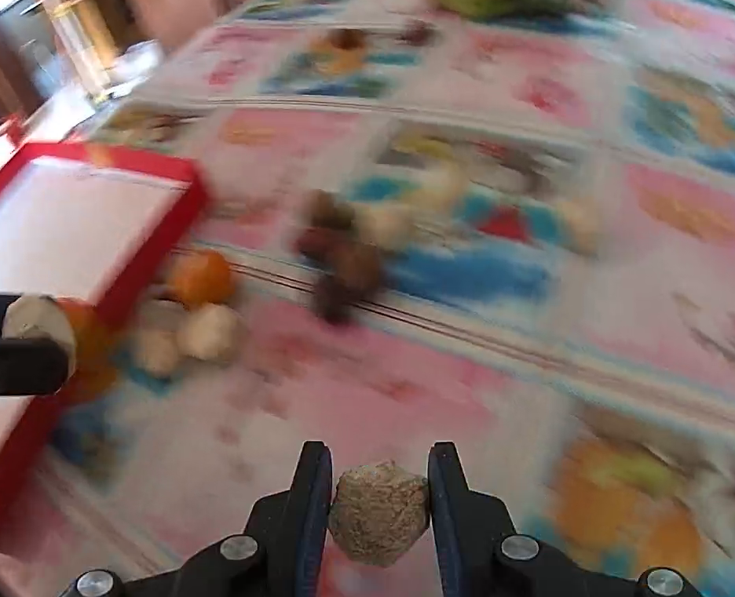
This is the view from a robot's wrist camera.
1. Find the distance between the spot at (x=528, y=533) and the spot at (x=524, y=230). Use cm. No need to be exact. Digits only.
14
2. How far do you reckon the spot at (x=693, y=30) is from the spot at (x=375, y=320) (cm)? No need to be exact. Digits only.
41
3. Depth of the spot at (x=659, y=235) from the viewer (cm)? No need to be exact. Digits only.
21
4. Which would the camera see as farther away: the spot at (x=23, y=372) or the spot at (x=524, y=230)?
spot at (x=524, y=230)
